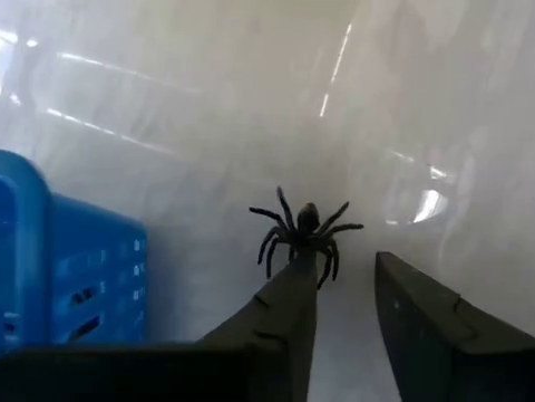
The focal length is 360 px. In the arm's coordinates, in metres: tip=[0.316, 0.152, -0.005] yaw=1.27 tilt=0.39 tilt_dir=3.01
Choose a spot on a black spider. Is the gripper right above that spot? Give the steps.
Black spider: pixel (302, 228)
Where the gripper would land: (347, 267)
Offset right in the image: about -0.013 m
Offset up in the image: about 0.012 m
Image right, in the arm's axes = (cos(yaw), sin(yaw)) = (cos(1.27), sin(1.27)) = (0.296, 0.955)
Image up, in the arm's axes = (-sin(yaw), cos(yaw)) = (-0.955, 0.296)
Move = offset right * image right + offset up * image up = -0.013 * (0.296, 0.955) + 0.012 * (-0.955, 0.296) = (-0.015, -0.009) m
New position = tip + move = (0.316, 0.152) + (-0.015, -0.009) = (0.301, 0.143) m
Distance to move = sqrt((-0.015)^2 + (-0.009)^2) = 0.017 m
Lined up (within 0.02 m)? 0.017 < 0.02, so yes
